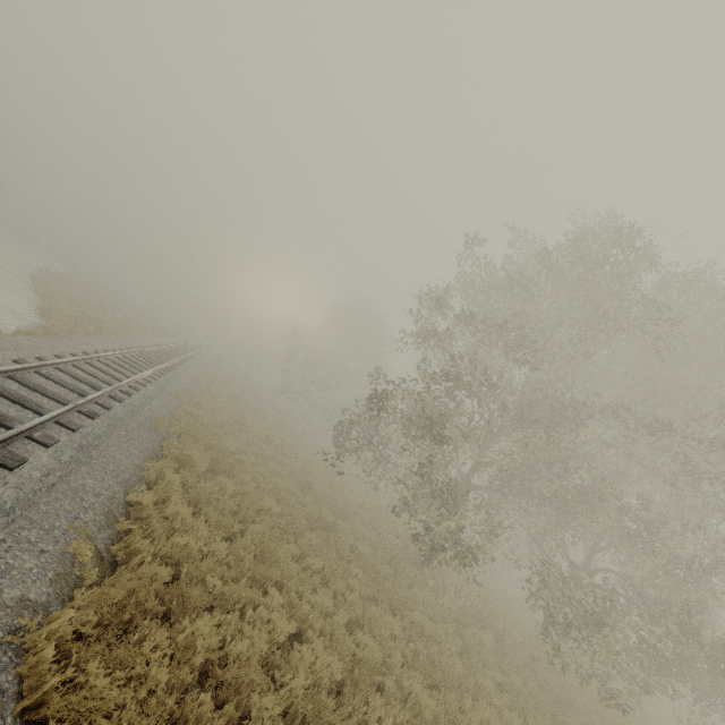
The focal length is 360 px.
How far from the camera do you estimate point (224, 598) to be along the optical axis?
257 inches

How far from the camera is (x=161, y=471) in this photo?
9414 mm

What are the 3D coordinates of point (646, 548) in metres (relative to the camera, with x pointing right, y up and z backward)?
(9.77, -6.41, -12.48)

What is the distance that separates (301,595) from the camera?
8.33 metres

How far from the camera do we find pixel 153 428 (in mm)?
11477

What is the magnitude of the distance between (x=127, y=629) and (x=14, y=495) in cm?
250

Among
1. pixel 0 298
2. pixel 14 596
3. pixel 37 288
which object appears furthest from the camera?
pixel 37 288

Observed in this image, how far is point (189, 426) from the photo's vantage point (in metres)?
13.5

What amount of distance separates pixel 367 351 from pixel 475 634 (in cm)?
3499

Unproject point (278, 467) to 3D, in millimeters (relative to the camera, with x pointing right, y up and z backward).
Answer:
(-3976, -4937, -17078)

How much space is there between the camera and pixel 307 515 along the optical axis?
43.7ft

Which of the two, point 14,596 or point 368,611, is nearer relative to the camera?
point 14,596

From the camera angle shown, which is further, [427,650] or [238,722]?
[427,650]

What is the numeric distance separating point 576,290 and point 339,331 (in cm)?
3122

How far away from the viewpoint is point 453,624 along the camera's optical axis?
37.3 ft

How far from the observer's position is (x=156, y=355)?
23500 mm

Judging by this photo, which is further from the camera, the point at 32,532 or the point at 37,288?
the point at 37,288

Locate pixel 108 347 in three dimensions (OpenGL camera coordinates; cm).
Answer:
(-1230, 74, -1753)

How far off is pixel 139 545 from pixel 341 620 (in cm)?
456

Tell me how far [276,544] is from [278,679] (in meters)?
4.52

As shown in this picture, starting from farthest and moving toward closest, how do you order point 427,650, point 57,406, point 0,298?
point 0,298 → point 427,650 → point 57,406

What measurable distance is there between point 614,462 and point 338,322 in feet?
100
